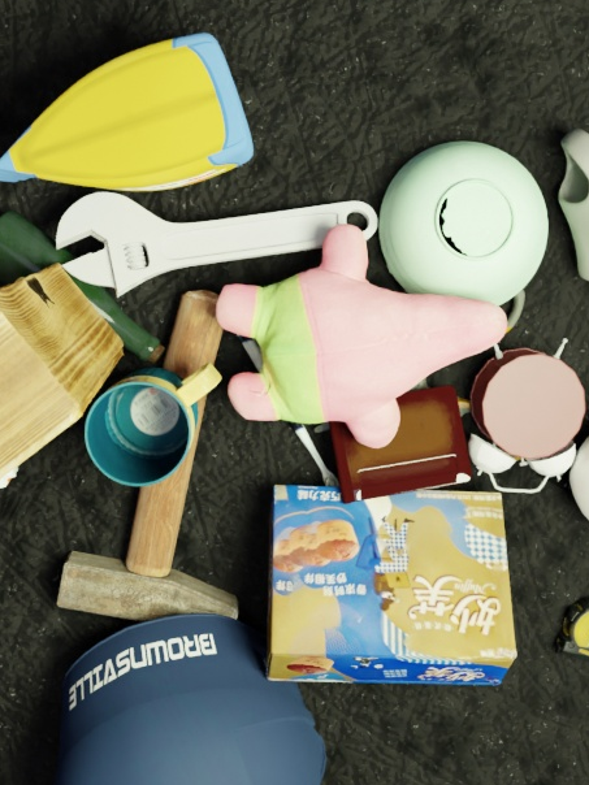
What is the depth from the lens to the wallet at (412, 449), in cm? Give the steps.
Opposite edges: (334, 455), (464, 430)
Actual span parallel to the image plane ≈ 11.5 cm
Span in the image = √((464 - 334)² + (455 - 430)²) = 132 px
Focal length ≈ 1190 px
Distance from the camera = focal length × actual span / span in the image = 1190 × 11.5 / 132 = 103.7 cm
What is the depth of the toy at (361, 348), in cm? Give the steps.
Opposite edges: (215, 319), (506, 319)
Actual span parallel to the image plane ≈ 24.1 cm
Span in the image = 506 - 215 = 291 px
Distance from the camera = focal length × actual span / span in the image = 1190 × 24.1 / 291 = 98.6 cm
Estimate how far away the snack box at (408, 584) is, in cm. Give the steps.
Opposite edges: (269, 587), (511, 587)
Actual span parallel to the image plane ≈ 20.8 cm
Span in the image = 511 - 269 = 242 px
Distance from the camera = focal length × actual span / span in the image = 1190 × 20.8 / 242 = 102.3 cm
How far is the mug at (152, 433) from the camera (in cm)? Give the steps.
Opposite edges: (97, 469), (216, 368)
Actual span parallel to the image plane ≈ 12.7 cm
Span in the image = √((216 - 97)² + (469 - 368)²) = 156 px
Distance from the camera = focal length × actual span / span in the image = 1190 × 12.7 / 156 = 96.9 cm
